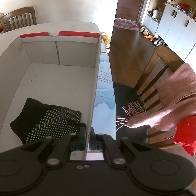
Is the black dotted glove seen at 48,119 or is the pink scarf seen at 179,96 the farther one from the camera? That's the pink scarf.
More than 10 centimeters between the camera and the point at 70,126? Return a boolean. True
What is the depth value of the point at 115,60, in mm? The depth is 1467 millimeters.
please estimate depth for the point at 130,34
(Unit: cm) Maybe 200.8 centimeters.
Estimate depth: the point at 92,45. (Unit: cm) I'd say 24.4 centimeters.
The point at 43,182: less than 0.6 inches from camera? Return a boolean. False
